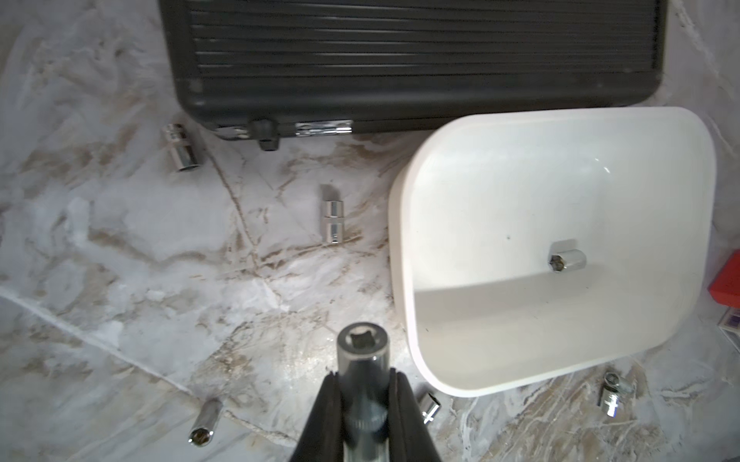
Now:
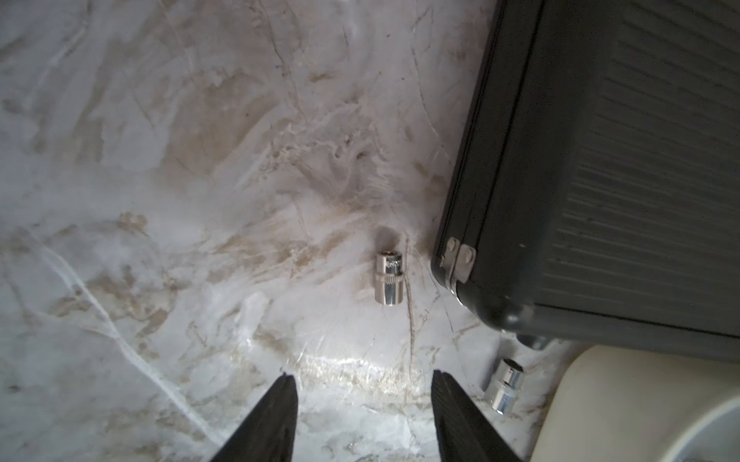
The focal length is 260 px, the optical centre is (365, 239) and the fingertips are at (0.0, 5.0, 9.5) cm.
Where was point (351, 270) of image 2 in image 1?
[154, 157]
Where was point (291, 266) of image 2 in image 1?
[97, 167]
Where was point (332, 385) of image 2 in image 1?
[180, 266]
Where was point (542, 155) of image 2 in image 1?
out of view
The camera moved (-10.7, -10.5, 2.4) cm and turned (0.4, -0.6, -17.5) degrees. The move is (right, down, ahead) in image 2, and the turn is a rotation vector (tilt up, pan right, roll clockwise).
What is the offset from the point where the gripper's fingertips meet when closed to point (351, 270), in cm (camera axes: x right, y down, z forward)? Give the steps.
Match in image 1: (154, 157)
Lens distortion: small
Without the rotation = (154, 157) rotated by (-0.4, 0.6, 17.5) degrees = (193, 101)
Shift in y = 101 - 270 = -169 px
Pixels from centre = 101 - 239 = -138 px
Depth = (focal length * move down - pixels from centre * move ahead) / shift = (260 * (-10.5) - (-138) * 2.4) / (-169) = (-2730 - (-331.2)) / (-169) = -2398.8 / (-169) = 14.2 cm
Right of the camera = (x - centre x) * depth / focal length = (351 - 365) * 14.2 / 260 = -0.8 cm
Down from the camera = (y - centre y) * depth / focal length = (270 - 239) * 14.2 / 260 = 1.7 cm
Offset = (right, down, depth) - fingertips = (-0.8, 1.7, 14.2) - (0.0, 5.0, 9.5) = (-0.8, -3.3, 4.7) cm
Is that point where the fingertips would close? no
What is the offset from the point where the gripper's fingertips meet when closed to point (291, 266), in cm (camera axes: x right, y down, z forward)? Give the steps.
Match in image 1: (97, 167)
Lens distortion: small
Without the rotation = (97, 167) rotated by (-0.4, 0.6, 17.5) degrees = (136, 94)
Shift in y = 94 - 266 = -172 px
Pixels from centre = 94 - 239 = -145 px
Depth = (focal length * move down - pixels from centre * move ahead) / shift = (260 * (-10.5) - (-145) * 2.4) / (-172) = (-2730 - (-348)) / (-172) = -2382 / (-172) = 13.8 cm
Right of the camera = (x - centre x) * depth / focal length = (291 - 365) * 13.8 / 260 = -3.9 cm
Down from the camera = (y - centre y) * depth / focal length = (266 - 239) * 13.8 / 260 = 1.4 cm
Offset = (right, down, depth) - fingertips = (-3.9, 1.4, 13.8) - (0.0, 5.0, 9.5) = (-3.9, -3.6, 4.3) cm
Is that point where the fingertips would close? no
